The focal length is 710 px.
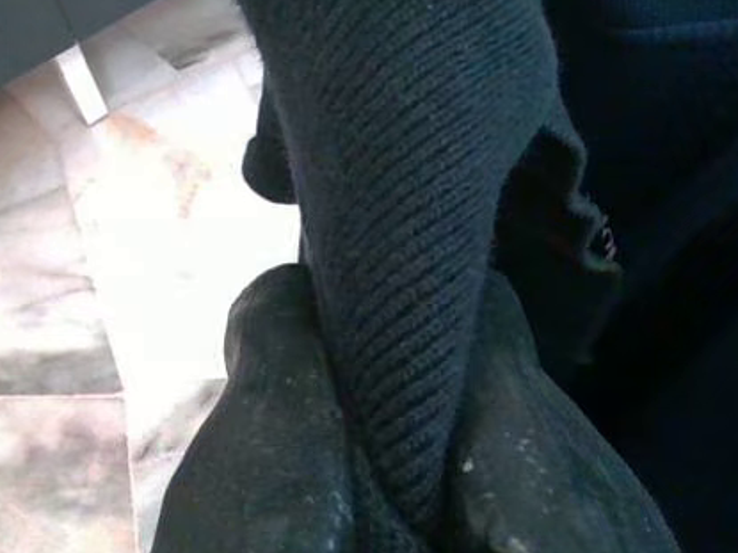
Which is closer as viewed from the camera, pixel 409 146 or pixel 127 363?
pixel 409 146

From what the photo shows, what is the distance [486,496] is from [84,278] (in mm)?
924

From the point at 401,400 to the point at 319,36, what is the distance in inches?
1.26

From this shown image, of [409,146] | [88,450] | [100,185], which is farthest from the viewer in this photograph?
[100,185]

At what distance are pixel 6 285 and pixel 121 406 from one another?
0.248 metres

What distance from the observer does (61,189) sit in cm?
96.8

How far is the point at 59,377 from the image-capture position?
830 millimetres

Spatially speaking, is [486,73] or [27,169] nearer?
[486,73]

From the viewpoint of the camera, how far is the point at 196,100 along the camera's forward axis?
40.93 inches

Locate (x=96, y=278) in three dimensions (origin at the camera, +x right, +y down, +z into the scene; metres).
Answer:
(-0.352, 0.003, 0.897)

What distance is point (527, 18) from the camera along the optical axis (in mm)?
64

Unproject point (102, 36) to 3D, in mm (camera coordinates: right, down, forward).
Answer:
(-427, -385, 1108)

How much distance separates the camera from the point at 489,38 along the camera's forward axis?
62 millimetres

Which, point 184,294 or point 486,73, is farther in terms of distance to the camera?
point 184,294

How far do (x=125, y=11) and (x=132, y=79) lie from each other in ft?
0.801

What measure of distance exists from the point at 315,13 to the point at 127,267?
89.7 cm

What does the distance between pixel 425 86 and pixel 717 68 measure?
67 mm

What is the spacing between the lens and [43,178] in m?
0.979

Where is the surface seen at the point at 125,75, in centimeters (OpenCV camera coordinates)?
(-37.5, -30.9, 106.8)

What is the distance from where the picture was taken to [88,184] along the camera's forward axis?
0.972 metres

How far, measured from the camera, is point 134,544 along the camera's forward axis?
28.86 inches

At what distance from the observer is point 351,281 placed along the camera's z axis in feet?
0.202

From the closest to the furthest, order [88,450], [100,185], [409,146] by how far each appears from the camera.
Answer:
[409,146] → [88,450] → [100,185]
